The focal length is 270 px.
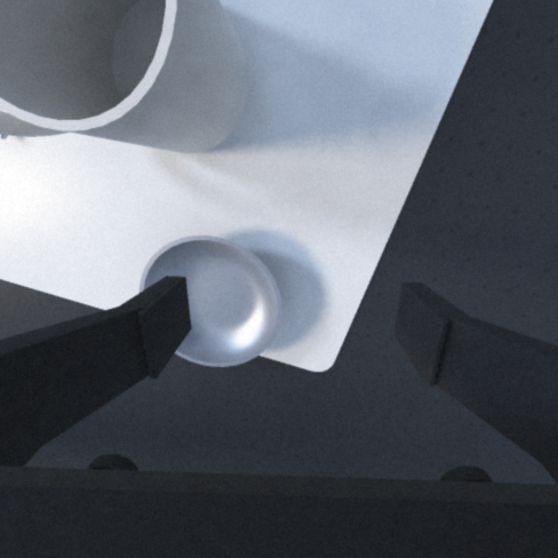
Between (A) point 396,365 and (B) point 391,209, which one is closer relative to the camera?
(B) point 391,209

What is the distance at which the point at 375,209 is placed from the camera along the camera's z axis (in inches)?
6.80

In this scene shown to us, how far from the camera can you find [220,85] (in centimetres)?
11.9

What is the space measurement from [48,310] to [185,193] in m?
0.15

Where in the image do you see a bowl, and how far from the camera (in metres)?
(221, 299), 0.203 metres

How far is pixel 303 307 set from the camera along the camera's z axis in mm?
203

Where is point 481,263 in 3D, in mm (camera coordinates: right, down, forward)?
(138, -10, 178)

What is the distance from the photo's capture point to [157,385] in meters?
0.25

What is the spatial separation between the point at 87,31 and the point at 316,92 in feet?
0.39

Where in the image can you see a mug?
(102,49)

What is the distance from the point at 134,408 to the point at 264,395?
0.404ft

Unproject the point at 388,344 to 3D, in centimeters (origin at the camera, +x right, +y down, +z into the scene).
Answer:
(8.5, 5.1, 20.7)

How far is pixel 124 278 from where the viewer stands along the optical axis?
210mm

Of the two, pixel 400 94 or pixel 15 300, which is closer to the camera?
pixel 400 94

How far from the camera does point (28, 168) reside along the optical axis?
7.43 inches

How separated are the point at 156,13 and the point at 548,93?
218 millimetres

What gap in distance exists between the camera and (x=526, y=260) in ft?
0.57

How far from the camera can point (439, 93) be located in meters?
0.15
